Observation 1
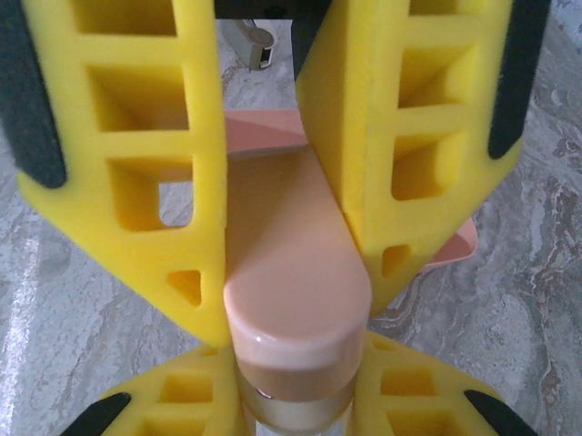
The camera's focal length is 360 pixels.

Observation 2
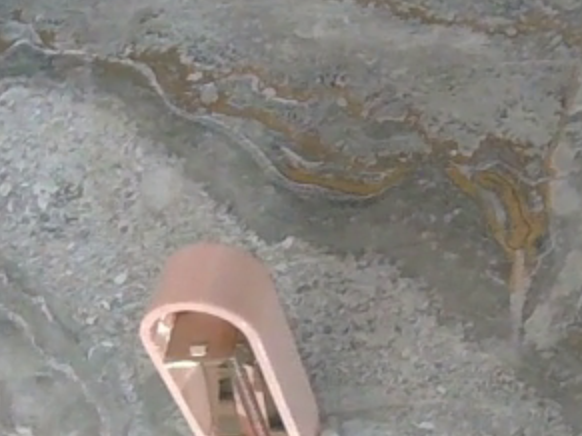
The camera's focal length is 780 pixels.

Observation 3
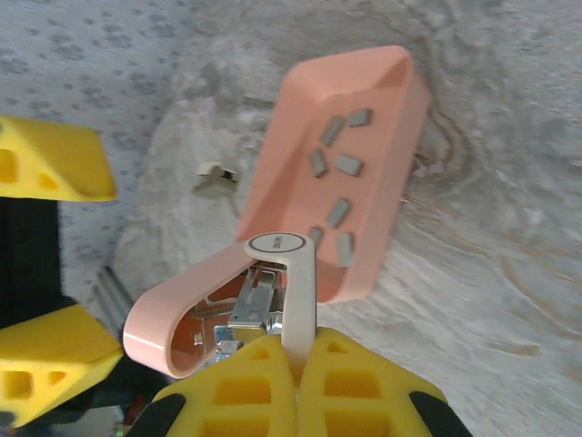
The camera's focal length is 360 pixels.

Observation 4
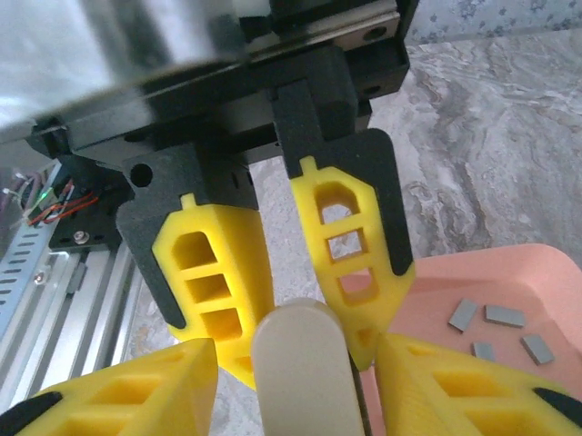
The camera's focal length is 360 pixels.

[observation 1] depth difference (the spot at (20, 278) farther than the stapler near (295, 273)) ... 155mm
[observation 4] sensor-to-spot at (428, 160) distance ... 396mm
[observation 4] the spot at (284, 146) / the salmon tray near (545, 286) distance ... 288mm
